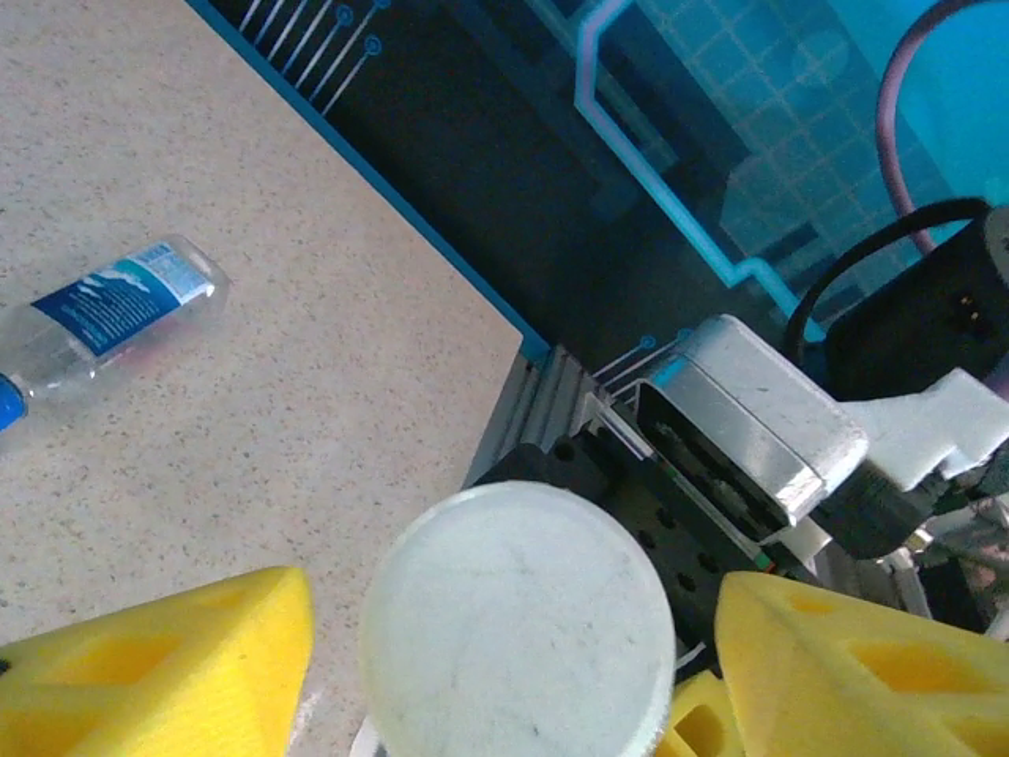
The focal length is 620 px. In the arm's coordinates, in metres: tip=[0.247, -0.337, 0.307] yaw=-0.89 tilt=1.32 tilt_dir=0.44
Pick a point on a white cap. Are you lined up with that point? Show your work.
White cap: at (521, 623)
Going straight down, the gripper lands at: (512, 603)
Offset right in the image: about -0.008 m
Offset up in the image: about -0.008 m
Image right, in the arm's axes = (cos(yaw), sin(yaw)) = (cos(-0.89), sin(-0.89)) = (0.629, -0.777)
Image up, in the arm's axes = (-sin(yaw), cos(yaw)) = (0.777, 0.629)
Move = offset right * image right + offset up * image up = -0.008 * (0.629, -0.777) + (-0.008) * (0.777, 0.629) = (-0.011, 0.001) m
Goal = tip + move = (0.247, -0.337) + (-0.011, 0.001) = (0.236, -0.336) m
Distance to move = sqrt((-0.011)^2 + 0.001^2) = 0.011 m
Lined up (within 0.02 m)? 0.011 < 0.02, so yes
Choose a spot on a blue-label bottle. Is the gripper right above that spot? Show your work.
Blue-label bottle: at (111, 308)
Going straight down, the gripper lands at: (512, 603)
Offset right in the image: about -0.078 m
Offset up in the image: about 0.204 m
Image right, in the arm's axes = (cos(yaw), sin(yaw)) = (cos(-0.89), sin(-0.89)) = (0.629, -0.777)
Image up, in the arm's axes = (-sin(yaw), cos(yaw)) = (0.777, 0.629)
Move = offset right * image right + offset up * image up = -0.078 * (0.629, -0.777) + 0.204 * (0.777, 0.629) = (0.109, 0.189) m
Goal = tip + move = (0.247, -0.337) + (0.109, 0.189) = (0.356, -0.148) m
Distance to move = sqrt(0.109^2 + 0.189^2) = 0.218 m
Lined up (within 0.02 m)? 0.218 >= 0.02, so no
